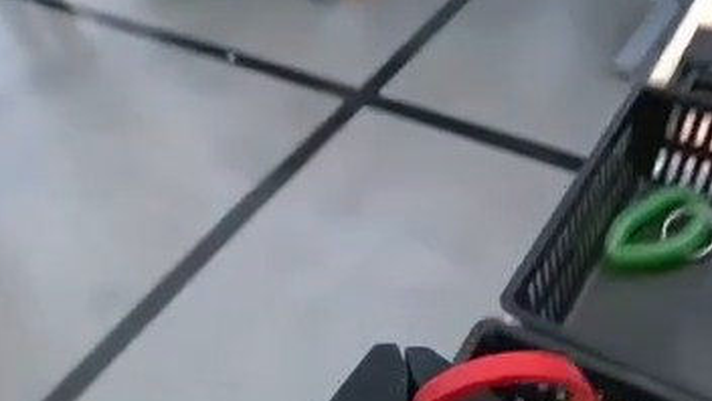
Give me the depth of pixel (13, 357). A rough figure will do. Tell me briefly.
Answer:
The image puts pixel (13, 357) at a depth of 1.5 meters.
Give me the depth of pixel (419, 290). A rough figure will do. Tell me briefly.
Answer:
The image puts pixel (419, 290) at a depth of 1.5 meters.
Give me the depth of pixel (207, 45). A rough figure will do. Tell me briefly.
Answer:
The image puts pixel (207, 45) at a depth of 2.4 meters.
Give me the depth of pixel (373, 266). A rough figure will do. Tell me briefly.
Answer:
The image puts pixel (373, 266) at a depth of 1.6 meters.
Give me the depth of pixel (593, 187). A rough figure will do. Tell me briefly.
Answer:
The image puts pixel (593, 187) at a depth of 0.3 meters.
